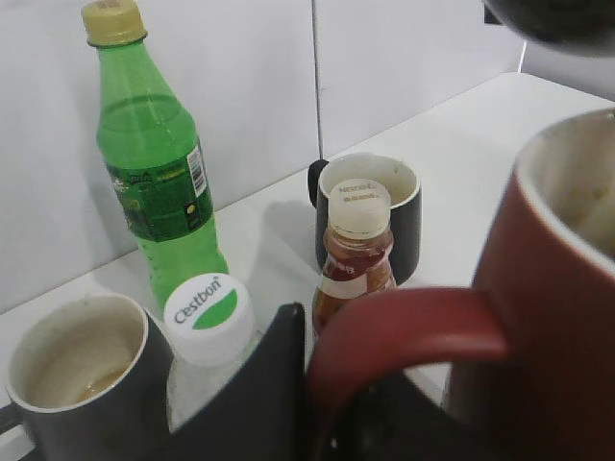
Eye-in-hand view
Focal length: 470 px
The width across the white cap located at (208, 335) works out to 3.1 centimeters.
Measured from the camera, the closer of the green plastic bottle and the white cap located at (208, 335) is the white cap.
A straight line from the green plastic bottle located at (153, 183) to the cream cap located at (359, 211) would be 13.3 centimeters long.
